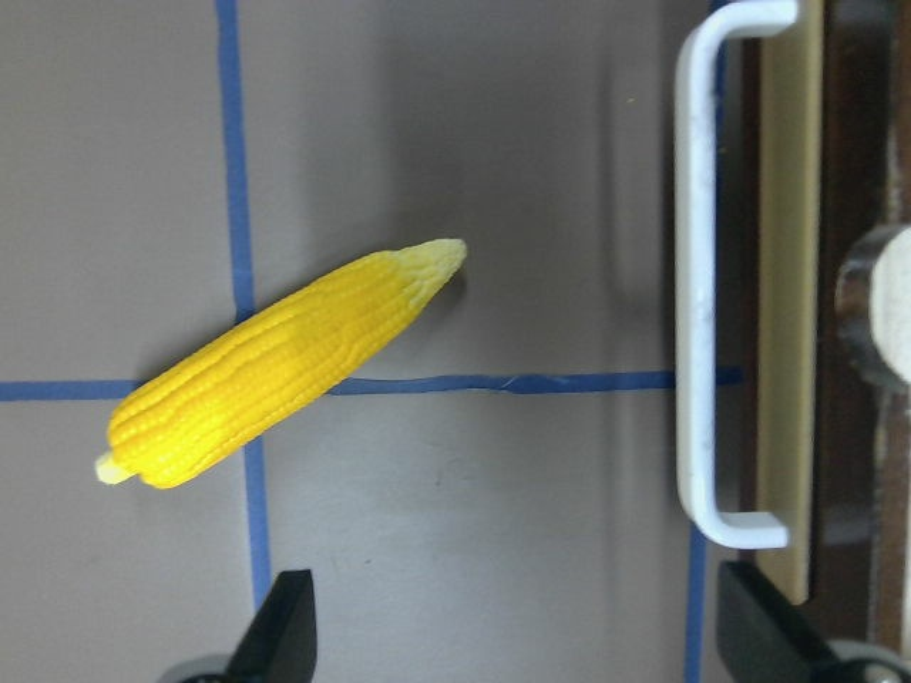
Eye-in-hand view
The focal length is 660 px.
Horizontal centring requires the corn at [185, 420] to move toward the right.
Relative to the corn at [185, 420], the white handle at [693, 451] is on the right in the image.
